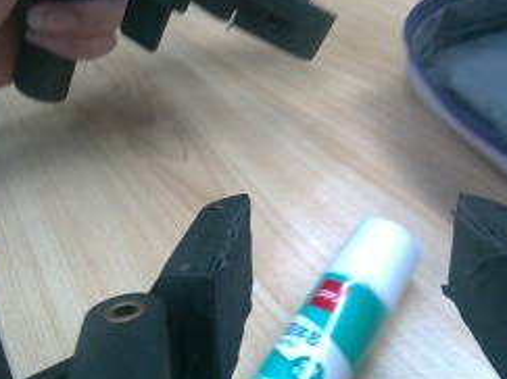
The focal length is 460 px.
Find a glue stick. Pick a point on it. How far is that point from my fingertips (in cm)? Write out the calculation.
Where the fingertips would meet: at (350, 230), depth ≈ 11.2 cm
Glue stick: at (322, 342), depth ≈ 12.9 cm
Forward = object depth - fingertip depth = 12.9 - 11.2 = 1.7 cm
Right of the fingertips ≈ -0.7 cm
Down from the fingertips ≈ 3.3 cm
Distance = √(forward² + right² + down²) = √(1.7² + (-0.7)² + 3.3²) = 3.8 cm
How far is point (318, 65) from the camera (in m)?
0.266
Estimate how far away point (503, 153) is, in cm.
15.6
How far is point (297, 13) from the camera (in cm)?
18.7
